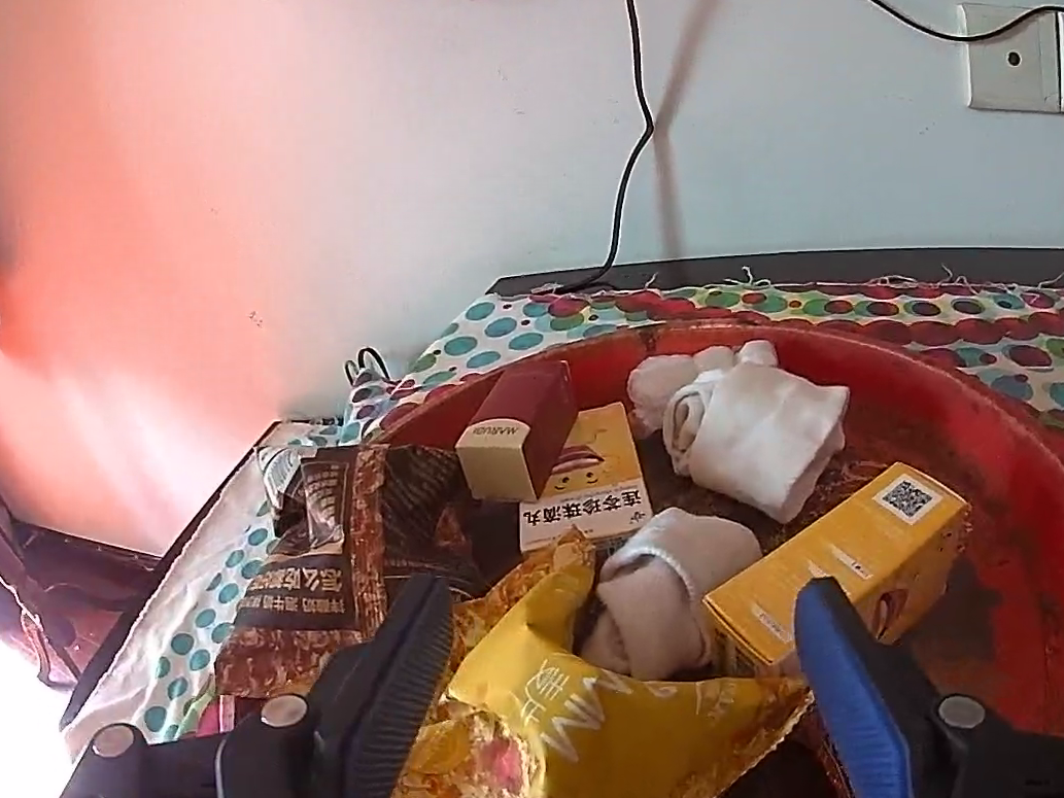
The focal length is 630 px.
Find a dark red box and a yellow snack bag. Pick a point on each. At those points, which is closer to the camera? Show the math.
Dark red box: pixel (520, 439), depth ≈ 23.3 cm
Yellow snack bag: pixel (633, 742), depth ≈ 12.7 cm
Compare the depths: 12.7 < 23.3
Closer to the camera: yellow snack bag
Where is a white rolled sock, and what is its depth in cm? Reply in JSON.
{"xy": [747, 428], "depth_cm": 24.9}
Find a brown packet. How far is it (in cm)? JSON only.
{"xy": [335, 557], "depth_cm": 18.1}
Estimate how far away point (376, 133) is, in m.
0.494
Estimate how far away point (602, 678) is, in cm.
13.0
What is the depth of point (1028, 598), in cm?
19.3
